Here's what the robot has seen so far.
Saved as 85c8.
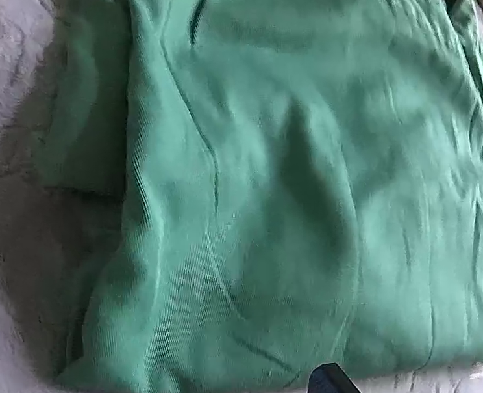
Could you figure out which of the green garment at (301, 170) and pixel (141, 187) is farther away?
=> green garment at (301, 170)
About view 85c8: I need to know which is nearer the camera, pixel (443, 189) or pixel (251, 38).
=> pixel (251, 38)
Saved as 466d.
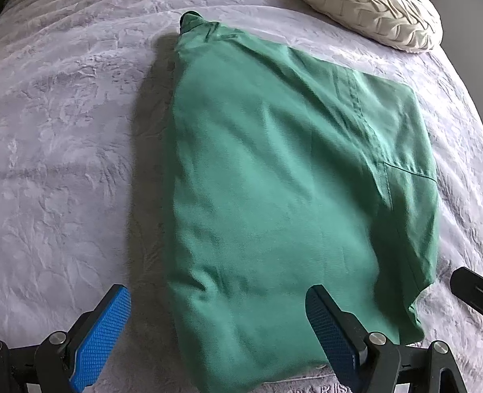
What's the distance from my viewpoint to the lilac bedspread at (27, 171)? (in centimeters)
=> 21.9
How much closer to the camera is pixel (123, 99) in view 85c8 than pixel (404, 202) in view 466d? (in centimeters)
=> 5.4
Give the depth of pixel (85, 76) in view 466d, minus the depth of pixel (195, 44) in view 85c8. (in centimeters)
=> 8.1
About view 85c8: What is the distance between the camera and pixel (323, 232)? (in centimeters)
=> 18.9
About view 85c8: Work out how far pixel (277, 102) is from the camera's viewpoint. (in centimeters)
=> 20.1
